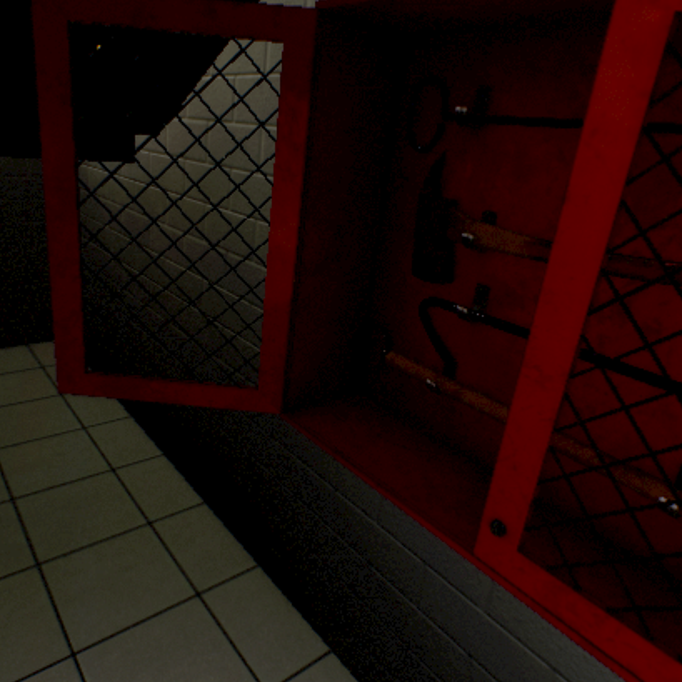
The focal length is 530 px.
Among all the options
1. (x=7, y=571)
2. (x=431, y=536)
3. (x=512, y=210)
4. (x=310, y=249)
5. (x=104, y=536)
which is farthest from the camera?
(x=104, y=536)

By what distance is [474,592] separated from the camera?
1.50 m

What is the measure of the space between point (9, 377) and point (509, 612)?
11.8 feet

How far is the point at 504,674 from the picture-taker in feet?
4.82

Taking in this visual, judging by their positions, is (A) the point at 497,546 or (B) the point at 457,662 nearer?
(A) the point at 497,546

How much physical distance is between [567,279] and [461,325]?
20.6 inches

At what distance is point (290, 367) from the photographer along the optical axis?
148 centimetres

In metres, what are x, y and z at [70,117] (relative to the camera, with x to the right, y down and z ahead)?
(-0.64, -0.52, 1.19)

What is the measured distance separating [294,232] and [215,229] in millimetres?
1026

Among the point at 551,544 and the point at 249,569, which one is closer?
the point at 551,544

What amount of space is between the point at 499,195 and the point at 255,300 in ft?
3.61

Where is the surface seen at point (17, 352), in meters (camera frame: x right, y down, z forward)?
(-2.58, 0.09, 4.02)

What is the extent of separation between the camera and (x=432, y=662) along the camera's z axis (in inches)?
65.5

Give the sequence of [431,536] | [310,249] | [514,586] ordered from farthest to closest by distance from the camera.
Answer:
1. [431,536]
2. [310,249]
3. [514,586]

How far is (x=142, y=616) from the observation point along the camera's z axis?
2.06 metres

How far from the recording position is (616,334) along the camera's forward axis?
1.11m

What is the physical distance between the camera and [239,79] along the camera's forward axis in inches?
76.2

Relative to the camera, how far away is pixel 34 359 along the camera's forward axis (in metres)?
3.96

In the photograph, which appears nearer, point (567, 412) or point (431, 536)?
point (567, 412)

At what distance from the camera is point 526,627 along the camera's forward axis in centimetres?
140

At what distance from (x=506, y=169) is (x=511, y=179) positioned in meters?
0.03

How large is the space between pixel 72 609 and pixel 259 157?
6.19 feet

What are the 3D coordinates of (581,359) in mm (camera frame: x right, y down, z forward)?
(481, 35, 1133)
